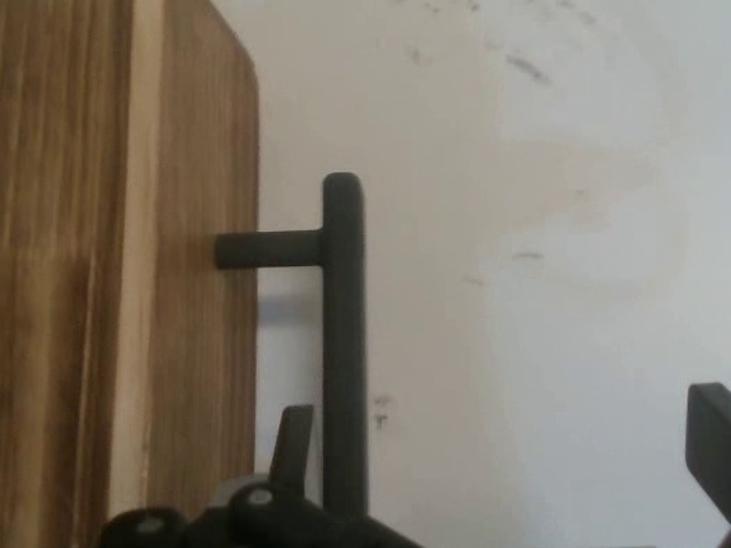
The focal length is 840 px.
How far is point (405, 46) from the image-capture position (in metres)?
0.385

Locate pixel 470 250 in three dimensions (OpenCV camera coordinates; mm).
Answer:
(45, -10, 358)

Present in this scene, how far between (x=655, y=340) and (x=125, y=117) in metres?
0.218

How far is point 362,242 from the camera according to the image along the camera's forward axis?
0.308 m

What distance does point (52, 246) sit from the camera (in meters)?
0.245

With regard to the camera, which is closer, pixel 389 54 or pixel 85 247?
pixel 85 247

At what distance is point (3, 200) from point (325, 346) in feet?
0.382

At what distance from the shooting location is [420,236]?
36.3cm

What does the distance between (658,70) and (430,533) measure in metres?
0.216

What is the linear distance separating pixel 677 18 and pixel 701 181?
0.074 m

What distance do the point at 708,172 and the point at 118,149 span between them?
23.5cm

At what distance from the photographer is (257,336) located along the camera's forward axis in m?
0.364

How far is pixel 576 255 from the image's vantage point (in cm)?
35.0

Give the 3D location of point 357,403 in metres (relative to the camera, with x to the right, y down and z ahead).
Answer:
(-0.003, 0.046, 0.296)

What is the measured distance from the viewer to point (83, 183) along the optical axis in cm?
25.1

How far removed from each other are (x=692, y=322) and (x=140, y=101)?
0.738ft

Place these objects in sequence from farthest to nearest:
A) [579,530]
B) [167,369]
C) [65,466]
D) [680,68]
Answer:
1. [680,68]
2. [579,530]
3. [167,369]
4. [65,466]

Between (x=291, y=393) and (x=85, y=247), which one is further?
(x=291, y=393)

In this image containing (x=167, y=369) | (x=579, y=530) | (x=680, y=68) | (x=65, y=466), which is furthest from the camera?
(x=680, y=68)

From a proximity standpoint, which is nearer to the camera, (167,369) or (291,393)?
(167,369)

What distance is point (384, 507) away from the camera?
1.114 ft

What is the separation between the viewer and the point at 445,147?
37.0cm

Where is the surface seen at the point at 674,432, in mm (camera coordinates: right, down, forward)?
(119, 61, 328)
